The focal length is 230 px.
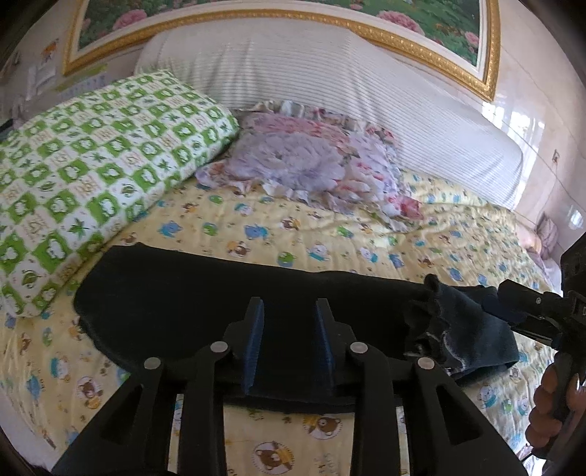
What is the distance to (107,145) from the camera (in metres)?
0.244

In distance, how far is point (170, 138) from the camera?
0.342 m

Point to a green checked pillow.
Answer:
[91,175]

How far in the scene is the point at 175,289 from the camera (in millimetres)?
180

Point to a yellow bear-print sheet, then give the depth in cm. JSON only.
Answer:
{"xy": [329, 238], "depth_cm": 33.3}

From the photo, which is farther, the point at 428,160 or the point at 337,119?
the point at 428,160

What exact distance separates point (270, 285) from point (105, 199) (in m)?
0.250

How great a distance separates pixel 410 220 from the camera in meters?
0.419

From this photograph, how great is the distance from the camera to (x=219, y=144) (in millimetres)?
449

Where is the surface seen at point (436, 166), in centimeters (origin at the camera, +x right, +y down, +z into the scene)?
(45.6, -24.7, 55.7)

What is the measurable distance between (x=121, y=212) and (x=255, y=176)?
9.84 inches

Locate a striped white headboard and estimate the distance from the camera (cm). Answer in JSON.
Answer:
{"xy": [329, 84], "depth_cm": 44.9}

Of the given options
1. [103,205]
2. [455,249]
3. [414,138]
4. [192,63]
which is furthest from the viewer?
[414,138]

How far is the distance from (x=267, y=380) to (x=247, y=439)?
5.4cm

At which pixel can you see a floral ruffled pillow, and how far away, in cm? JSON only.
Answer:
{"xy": [304, 161], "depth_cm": 41.3}

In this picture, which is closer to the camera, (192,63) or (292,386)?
(292,386)

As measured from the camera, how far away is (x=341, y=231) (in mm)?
354

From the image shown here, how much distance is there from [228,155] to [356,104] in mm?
347

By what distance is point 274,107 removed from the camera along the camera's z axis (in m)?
0.492

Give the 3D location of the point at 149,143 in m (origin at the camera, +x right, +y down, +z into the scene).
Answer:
(-0.240, -0.179, 0.308)

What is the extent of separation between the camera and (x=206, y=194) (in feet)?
1.238
